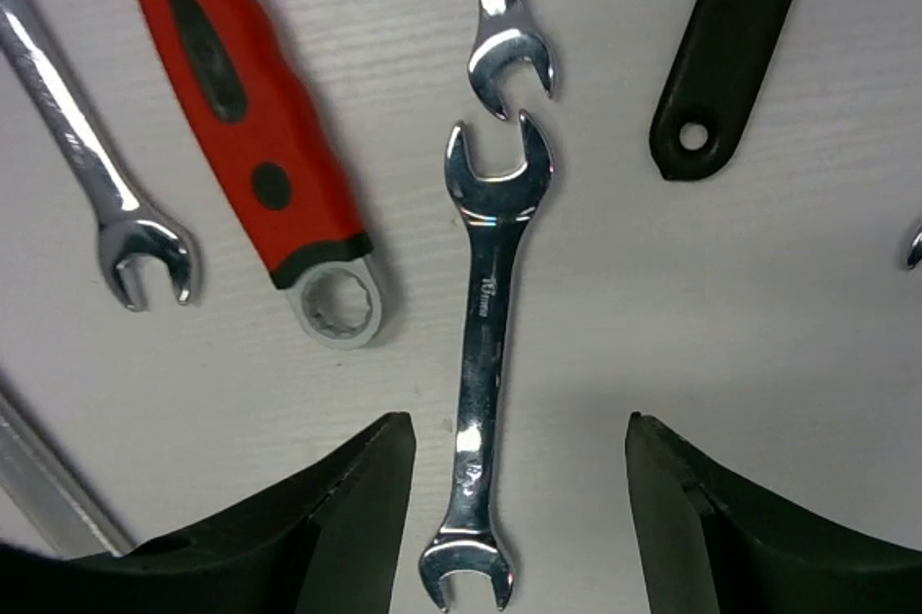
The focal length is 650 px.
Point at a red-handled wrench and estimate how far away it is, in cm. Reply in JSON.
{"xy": [252, 116], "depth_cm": 18.1}
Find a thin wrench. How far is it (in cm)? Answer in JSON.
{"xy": [498, 206], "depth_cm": 18.9}
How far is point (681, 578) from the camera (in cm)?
9.7
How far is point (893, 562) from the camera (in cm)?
6.3
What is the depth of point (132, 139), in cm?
20.3
